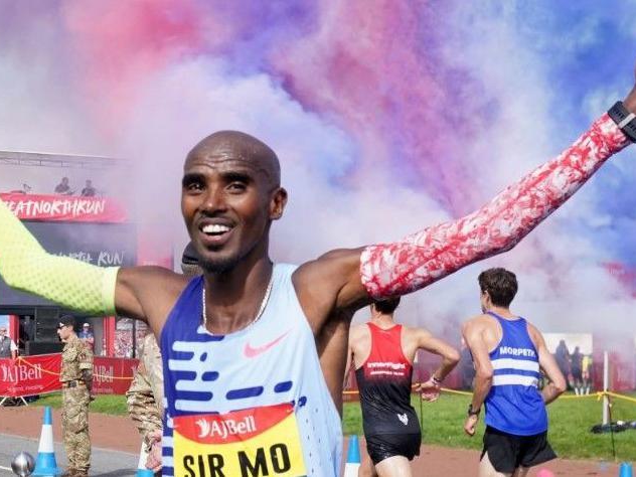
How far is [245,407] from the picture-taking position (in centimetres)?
321

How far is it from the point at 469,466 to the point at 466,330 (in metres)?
6.92

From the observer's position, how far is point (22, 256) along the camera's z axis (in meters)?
3.48

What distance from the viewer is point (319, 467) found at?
10.6 ft

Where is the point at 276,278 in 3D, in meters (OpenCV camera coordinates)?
(-0.11, 0.11, 3.36)

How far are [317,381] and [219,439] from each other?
0.98 feet

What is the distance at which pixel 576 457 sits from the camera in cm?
1585

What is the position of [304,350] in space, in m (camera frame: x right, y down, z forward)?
(-0.04, 0.29, 3.21)

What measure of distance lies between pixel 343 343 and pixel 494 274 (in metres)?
5.72

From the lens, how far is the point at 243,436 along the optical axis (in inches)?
127

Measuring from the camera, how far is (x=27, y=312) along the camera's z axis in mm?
42306

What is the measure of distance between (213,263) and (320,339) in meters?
0.36

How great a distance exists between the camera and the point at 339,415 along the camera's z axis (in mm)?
3353

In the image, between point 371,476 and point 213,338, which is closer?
point 213,338

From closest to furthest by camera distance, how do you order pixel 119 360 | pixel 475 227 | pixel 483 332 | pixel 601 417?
pixel 475 227
pixel 483 332
pixel 601 417
pixel 119 360

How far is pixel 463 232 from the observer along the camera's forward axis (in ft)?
10.0

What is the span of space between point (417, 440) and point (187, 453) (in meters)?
6.28

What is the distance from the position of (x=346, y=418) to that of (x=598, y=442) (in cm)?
566

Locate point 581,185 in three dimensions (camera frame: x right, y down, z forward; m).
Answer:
(0.64, -0.13, 2.98)

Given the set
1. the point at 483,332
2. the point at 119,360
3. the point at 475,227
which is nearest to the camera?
the point at 475,227

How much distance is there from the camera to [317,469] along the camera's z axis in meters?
3.22

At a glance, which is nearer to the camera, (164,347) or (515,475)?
(164,347)

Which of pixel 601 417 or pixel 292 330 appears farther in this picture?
pixel 601 417
